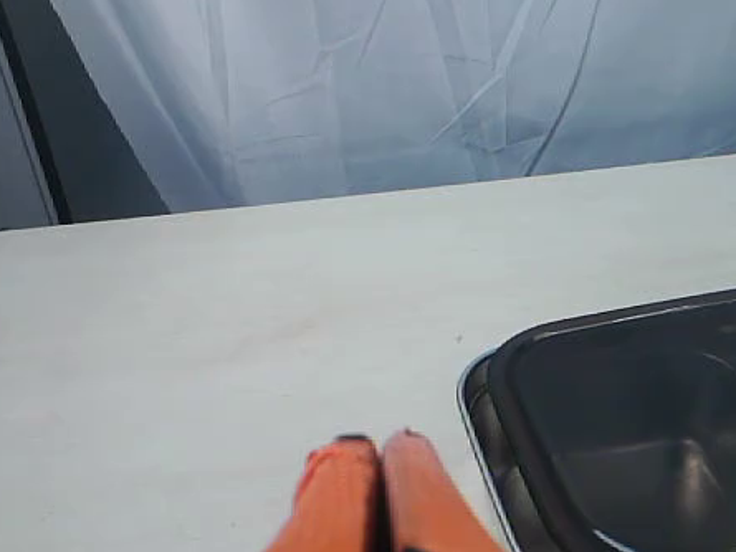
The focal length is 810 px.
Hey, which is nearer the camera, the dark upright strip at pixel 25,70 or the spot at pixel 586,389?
spot at pixel 586,389
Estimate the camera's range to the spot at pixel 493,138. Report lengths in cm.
73.0
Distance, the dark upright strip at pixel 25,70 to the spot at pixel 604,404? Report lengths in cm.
79.6
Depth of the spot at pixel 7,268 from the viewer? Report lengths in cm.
62.0
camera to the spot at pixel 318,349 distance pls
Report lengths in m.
0.488
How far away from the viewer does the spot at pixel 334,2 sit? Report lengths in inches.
26.2
